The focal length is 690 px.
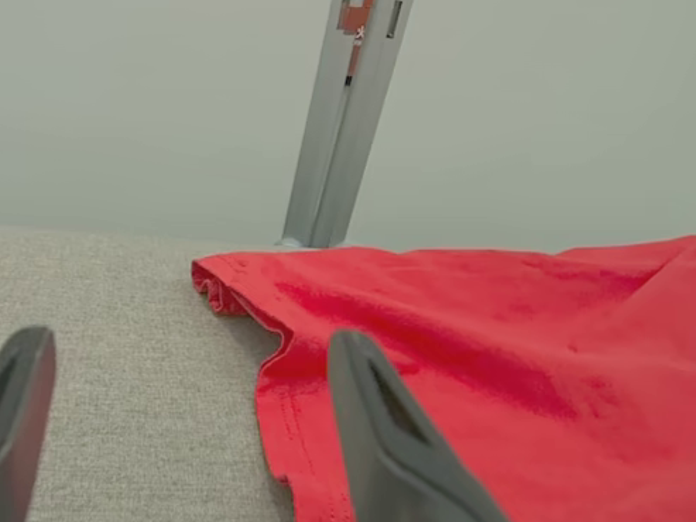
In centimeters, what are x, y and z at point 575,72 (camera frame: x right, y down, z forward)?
(22.6, -19.3, 80.8)

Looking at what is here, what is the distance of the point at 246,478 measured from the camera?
0.26m

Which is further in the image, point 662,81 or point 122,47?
point 662,81

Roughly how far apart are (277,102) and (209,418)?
0.50 m

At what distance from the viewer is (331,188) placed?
790mm

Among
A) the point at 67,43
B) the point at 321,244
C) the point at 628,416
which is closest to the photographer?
the point at 628,416

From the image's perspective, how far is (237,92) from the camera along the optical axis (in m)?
0.71

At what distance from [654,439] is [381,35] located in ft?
1.66

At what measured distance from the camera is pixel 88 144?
0.69 metres

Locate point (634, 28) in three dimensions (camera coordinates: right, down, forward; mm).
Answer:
(280, -233, 804)

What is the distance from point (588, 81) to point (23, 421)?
0.82 meters

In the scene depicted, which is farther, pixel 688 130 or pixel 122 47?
pixel 688 130

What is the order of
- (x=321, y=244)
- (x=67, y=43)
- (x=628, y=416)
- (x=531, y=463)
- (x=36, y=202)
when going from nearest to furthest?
(x=531, y=463), (x=628, y=416), (x=67, y=43), (x=36, y=202), (x=321, y=244)

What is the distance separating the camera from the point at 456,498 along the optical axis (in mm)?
77

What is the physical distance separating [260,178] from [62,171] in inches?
8.35

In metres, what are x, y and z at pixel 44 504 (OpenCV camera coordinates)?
(-0.102, 0.084, 0.217)

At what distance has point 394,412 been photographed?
0.09m

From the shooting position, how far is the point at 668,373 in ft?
1.21

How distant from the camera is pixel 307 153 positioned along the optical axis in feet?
2.50

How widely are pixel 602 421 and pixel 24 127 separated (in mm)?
578

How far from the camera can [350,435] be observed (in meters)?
0.09

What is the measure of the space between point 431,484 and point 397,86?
71.1 centimetres
